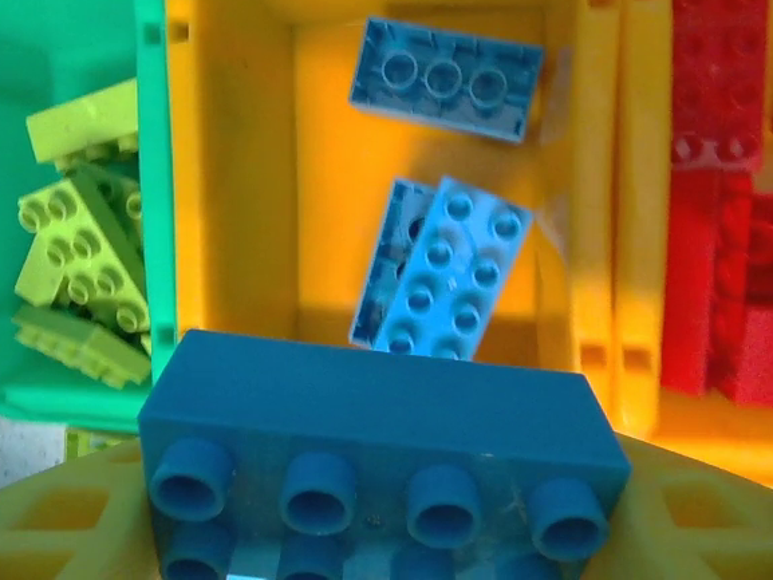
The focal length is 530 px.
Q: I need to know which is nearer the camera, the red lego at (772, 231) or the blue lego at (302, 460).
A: blue lego
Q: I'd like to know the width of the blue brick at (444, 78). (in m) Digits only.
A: 0.032
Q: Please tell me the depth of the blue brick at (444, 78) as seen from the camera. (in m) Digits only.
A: 0.187
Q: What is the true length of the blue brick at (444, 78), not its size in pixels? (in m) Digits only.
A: 0.063
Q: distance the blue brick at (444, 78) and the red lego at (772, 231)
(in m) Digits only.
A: 0.118
